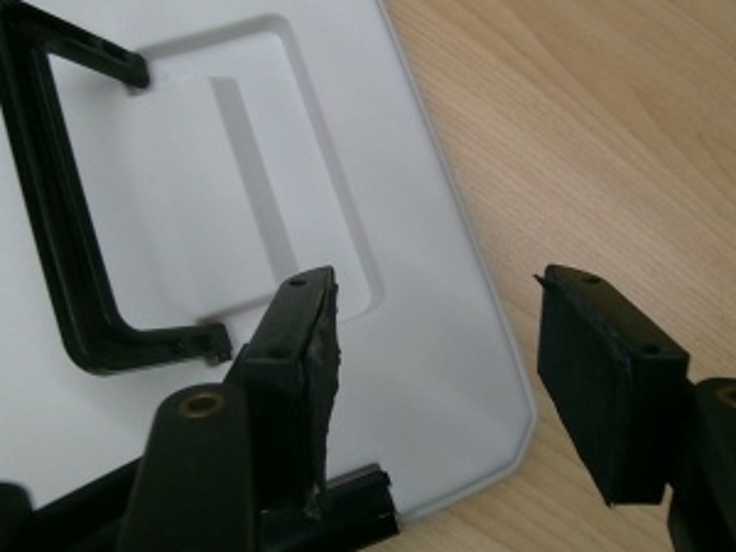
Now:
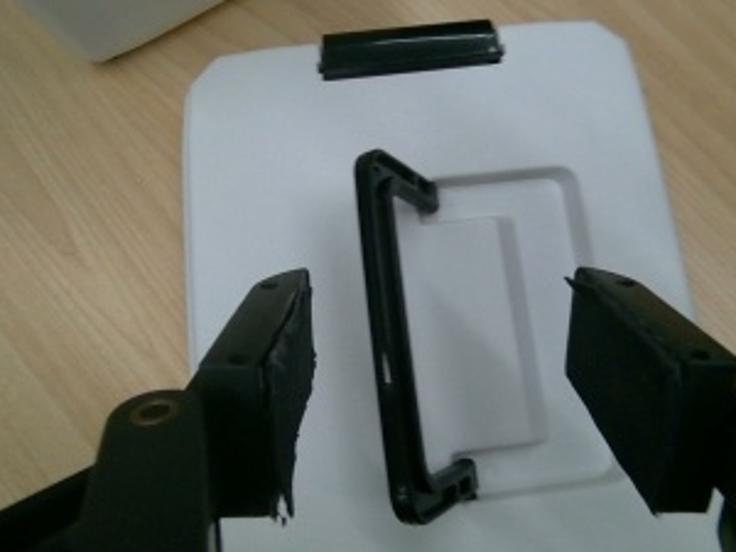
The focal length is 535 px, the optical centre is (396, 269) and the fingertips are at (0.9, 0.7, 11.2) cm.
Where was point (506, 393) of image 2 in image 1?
[244, 250]
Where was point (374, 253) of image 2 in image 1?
[12, 104]
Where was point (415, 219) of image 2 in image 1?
[121, 93]
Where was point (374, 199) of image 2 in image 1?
[5, 49]
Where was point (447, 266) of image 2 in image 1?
[165, 135]
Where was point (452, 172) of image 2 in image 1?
[157, 39]
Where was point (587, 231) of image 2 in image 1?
[309, 76]
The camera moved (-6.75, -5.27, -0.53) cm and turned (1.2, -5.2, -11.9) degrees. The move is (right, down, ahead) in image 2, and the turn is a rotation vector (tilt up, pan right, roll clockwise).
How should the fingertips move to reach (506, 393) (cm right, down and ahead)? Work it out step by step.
In image 1: (244, 250)
Lens distortion: small
Without the rotation = (244, 250) rotated by (-1.2, 5.2, 11.9) degrees = (301, 236)
Shift in x = 301 - 506 = -205 px
Pixels from centre = 301 - 396 = -95 px
Depth = (focal length * move right - pixels from centre * move ahead) / shift = (535 * (-6.75) - (-95) * (-0.53)) / (-205) = (-3611.25 - 50.35) / (-205) = -3661.6 / (-205) = 17.9 cm
Right of the camera = (x - centre x) * depth / focal length = (506 - 396) * 17.9 / 535 = 3.7 cm
Down from the camera = (y - centre y) * depth / focal length = (393 - 269) * 17.9 / 535 = 4.1 cm
Offset = (right, down, depth) - fingertips = (3.7, 4.1, 17.9) - (0.9, 0.7, 11.2) = (2.8, 3.4, 6.7) cm
Between the fingers? no
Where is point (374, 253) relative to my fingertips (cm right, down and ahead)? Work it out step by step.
In image 1: (12, 104)
Lens distortion: small
Without the rotation = (12, 104) rotated by (-1.2, 5.2, 11.9) degrees = (121, 59)
Shift in x = 121 - 374 = -253 px
Pixels from centre = 121 - 396 = -275 px
Depth = (focal length * move right - pixels from centre * move ahead) / shift = (535 * (-6.75) - (-275) * (-0.53)) / (-253) = (-3611.25 - 145.75) / (-253) = -3757 / (-253) = 14.8 cm
Right of the camera = (x - centre x) * depth / focal length = (374 - 396) * 14.8 / 535 = -0.6 cm
Down from the camera = (y - centre y) * depth / focal length = (253 - 269) * 14.8 / 535 = -0.4 cm
Offset = (right, down, depth) - fingertips = (-0.6, -0.4, 14.8) - (0.9, 0.7, 11.2) = (-1.5, -1.1, 3.6) cm
Between the fingers? no
